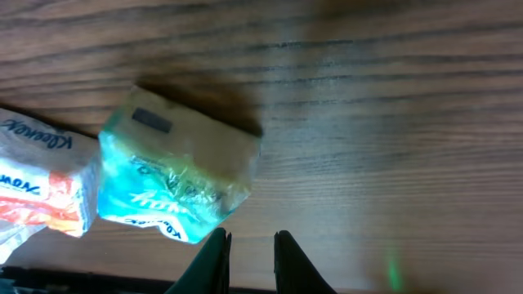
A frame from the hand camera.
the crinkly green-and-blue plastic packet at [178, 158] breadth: 5.0 centimetres.
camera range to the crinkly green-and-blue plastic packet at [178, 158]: 8.5 centimetres.
